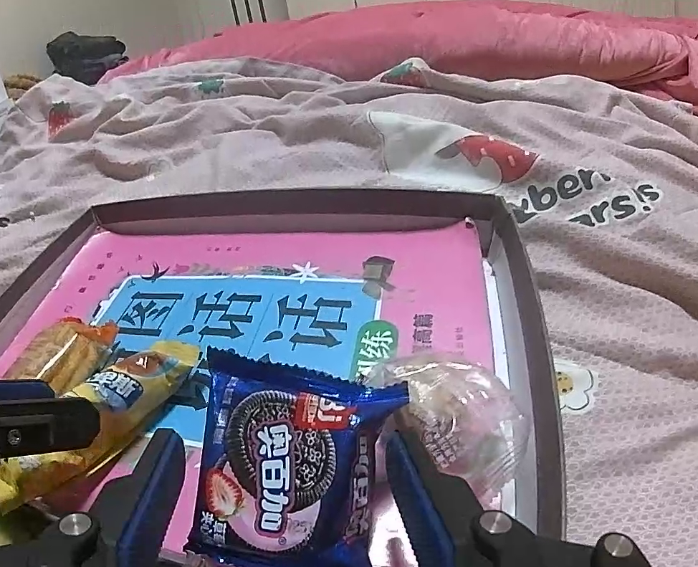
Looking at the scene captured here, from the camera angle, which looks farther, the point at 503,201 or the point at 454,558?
the point at 503,201

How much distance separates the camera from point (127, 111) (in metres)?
0.509

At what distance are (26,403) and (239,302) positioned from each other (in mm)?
132

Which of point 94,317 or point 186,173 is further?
point 186,173

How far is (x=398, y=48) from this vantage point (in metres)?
0.581

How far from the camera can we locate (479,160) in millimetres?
317

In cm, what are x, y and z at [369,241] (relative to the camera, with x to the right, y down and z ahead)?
(1.3, -2.6, 27.2)

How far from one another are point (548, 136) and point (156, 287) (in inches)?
14.03

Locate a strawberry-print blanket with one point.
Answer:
(689, 360)

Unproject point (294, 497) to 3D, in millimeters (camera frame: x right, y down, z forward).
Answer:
(-15, 62, 116)

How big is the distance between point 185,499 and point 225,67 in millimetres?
583

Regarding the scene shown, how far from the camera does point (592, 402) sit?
0.167 metres

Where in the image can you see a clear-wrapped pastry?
(452,417)

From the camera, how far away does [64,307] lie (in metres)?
0.246

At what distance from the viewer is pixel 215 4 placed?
2.699 metres

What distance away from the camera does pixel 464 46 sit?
0.576m

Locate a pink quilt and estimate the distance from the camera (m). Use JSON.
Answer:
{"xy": [509, 37], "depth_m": 0.580}

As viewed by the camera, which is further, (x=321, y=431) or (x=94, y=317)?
(x=94, y=317)

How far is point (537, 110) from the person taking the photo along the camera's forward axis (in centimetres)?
39.5

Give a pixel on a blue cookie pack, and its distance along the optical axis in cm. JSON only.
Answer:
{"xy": [287, 467], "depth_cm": 12.3}

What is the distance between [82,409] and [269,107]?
44.0 centimetres
